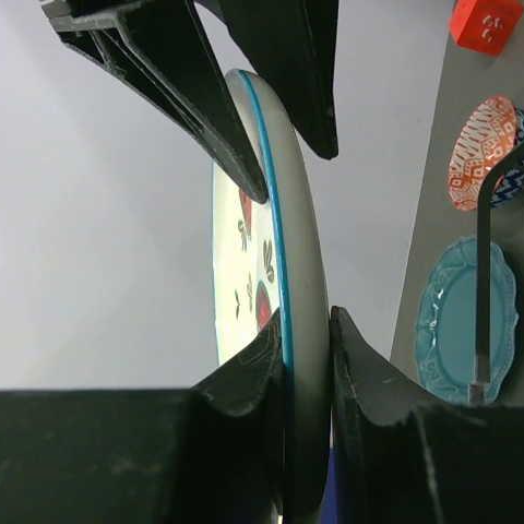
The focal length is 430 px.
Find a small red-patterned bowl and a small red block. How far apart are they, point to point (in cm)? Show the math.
Small red-patterned bowl: pixel (486, 147), depth ≈ 47.5 cm
Small red block: pixel (486, 22), depth ≈ 51.0 cm
Difference across the image ≈ 16.3 cm
Depth difference = 51.0 - 47.5 = 3.5 cm
Straight-line distance = √(difference across the image² + depth difference²) = √(16.3² + 3.5²) = 16.7 cm
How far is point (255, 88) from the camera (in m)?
0.138
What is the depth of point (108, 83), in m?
0.627
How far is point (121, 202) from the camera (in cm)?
63.3
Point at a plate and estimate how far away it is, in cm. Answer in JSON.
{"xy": [240, 262], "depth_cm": 24.7}
